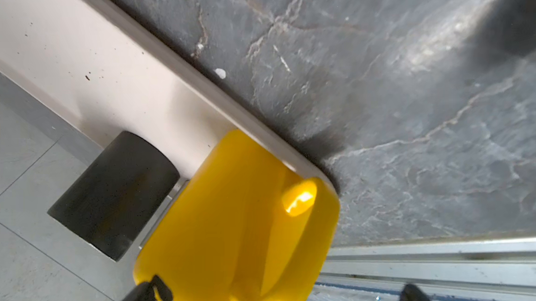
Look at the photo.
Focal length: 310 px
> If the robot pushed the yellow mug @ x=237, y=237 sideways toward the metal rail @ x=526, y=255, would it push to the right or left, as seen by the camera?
Right.
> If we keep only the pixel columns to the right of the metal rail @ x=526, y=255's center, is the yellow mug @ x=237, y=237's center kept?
No.
